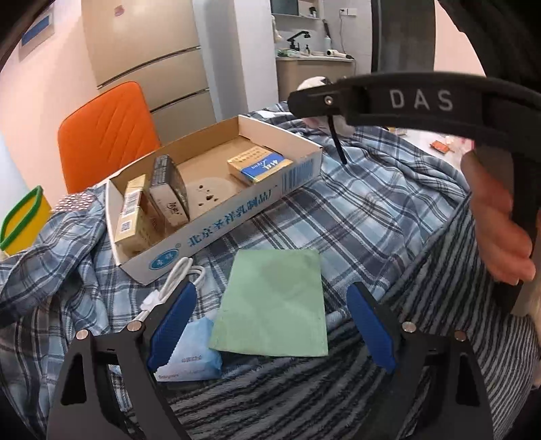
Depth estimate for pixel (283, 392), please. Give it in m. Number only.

0.078

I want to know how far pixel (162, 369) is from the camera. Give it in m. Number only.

0.092

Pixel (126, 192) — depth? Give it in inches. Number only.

6.7

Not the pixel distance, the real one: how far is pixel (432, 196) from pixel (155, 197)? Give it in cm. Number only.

30.8

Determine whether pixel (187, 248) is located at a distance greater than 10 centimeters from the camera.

Yes

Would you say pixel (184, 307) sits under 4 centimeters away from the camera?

No

